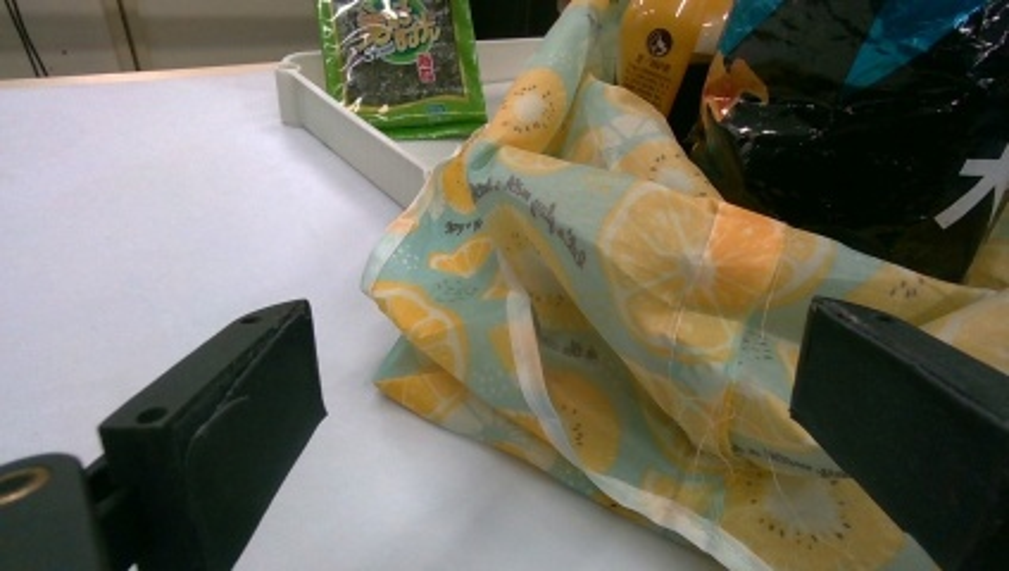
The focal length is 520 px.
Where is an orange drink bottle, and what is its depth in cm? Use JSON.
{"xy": [667, 46], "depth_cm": 21.0}
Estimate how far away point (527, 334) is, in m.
0.162
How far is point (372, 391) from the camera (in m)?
0.194
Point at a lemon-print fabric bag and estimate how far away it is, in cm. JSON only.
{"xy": [617, 296], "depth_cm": 13.6}
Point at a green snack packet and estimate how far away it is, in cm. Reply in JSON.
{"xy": [398, 60], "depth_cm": 36.4}
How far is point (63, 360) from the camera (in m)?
0.184
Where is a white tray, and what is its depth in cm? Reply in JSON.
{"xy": [343, 132], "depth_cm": 30.5}
